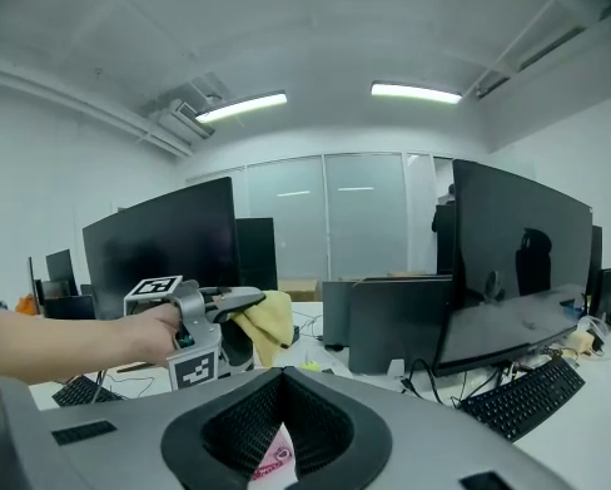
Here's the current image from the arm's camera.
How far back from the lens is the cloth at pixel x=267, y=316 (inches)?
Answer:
roughly 10.3 in
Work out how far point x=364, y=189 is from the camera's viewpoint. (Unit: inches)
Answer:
roughly 107.8 in
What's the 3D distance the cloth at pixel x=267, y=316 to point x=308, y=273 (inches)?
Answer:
roughly 102.9 in
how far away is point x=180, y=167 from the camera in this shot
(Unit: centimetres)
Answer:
roughly 298.2 cm
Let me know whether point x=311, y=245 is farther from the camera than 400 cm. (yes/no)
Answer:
no
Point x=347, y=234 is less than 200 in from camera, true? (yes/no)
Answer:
yes
